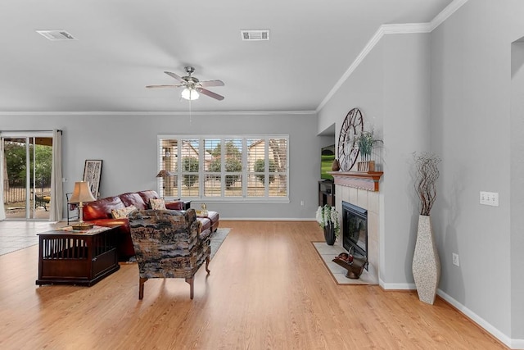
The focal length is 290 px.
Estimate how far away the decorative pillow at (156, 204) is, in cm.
564.5
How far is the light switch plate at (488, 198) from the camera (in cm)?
238.5
